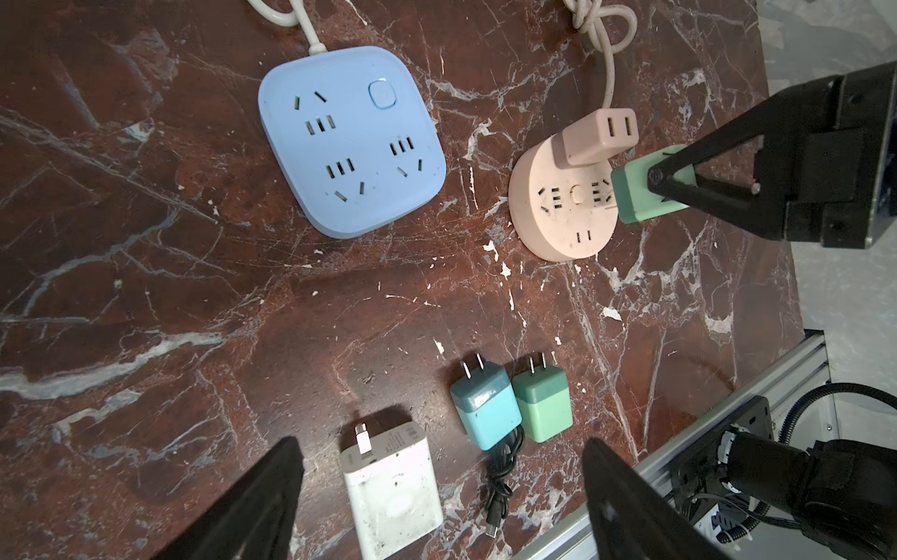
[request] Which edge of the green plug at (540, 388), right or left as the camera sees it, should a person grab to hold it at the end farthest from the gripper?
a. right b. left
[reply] a
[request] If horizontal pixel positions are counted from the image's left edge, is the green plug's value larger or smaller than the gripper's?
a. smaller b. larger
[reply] b
